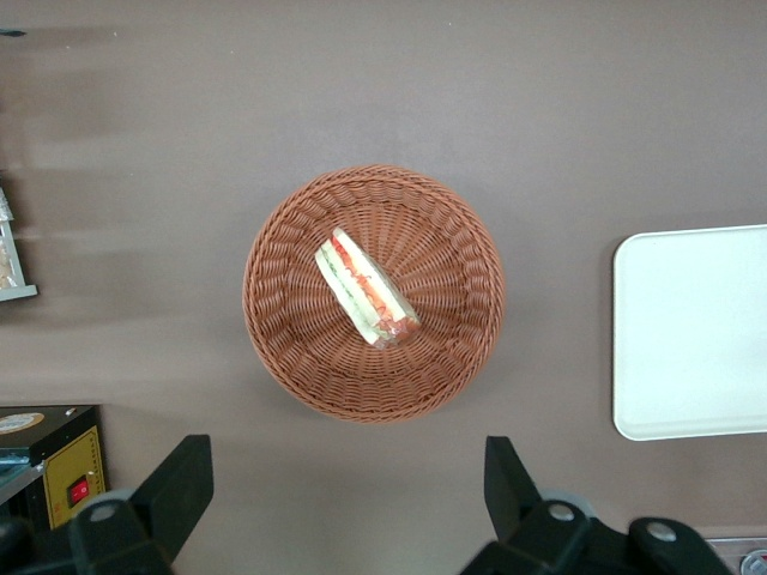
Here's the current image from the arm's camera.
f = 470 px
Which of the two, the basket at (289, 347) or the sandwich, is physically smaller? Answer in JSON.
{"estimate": "sandwich"}
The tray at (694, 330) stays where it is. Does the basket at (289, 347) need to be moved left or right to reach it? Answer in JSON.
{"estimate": "right"}
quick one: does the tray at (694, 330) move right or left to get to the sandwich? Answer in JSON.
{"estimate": "left"}
